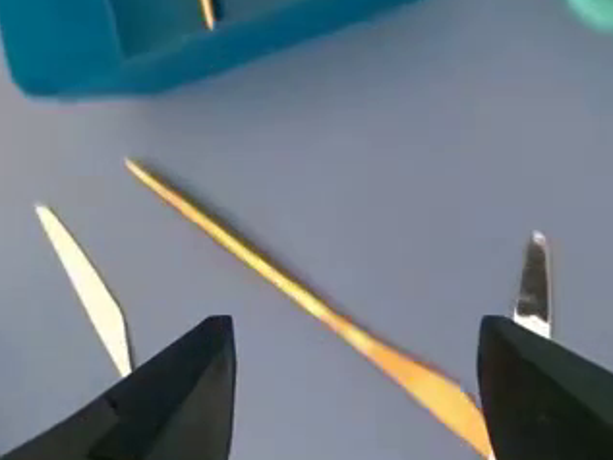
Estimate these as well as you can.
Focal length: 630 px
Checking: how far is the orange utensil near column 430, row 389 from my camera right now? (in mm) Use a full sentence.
The range from the camera to the orange utensil near column 430, row 389 is 279 mm.
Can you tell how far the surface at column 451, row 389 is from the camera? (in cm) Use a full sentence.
The surface at column 451, row 389 lies at roughly 27.5 cm from the camera.
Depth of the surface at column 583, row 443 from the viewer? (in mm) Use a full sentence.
From the lens, the surface at column 583, row 443 is about 76 mm away.
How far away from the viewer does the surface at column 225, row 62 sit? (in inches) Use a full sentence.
The surface at column 225, row 62 appears at a camera distance of 11.6 in.
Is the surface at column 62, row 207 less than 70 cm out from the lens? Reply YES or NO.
YES
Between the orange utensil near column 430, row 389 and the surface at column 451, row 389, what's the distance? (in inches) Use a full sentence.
The Euclidean distance from the orange utensil near column 430, row 389 to the surface at column 451, row 389 measures 0.4 in.
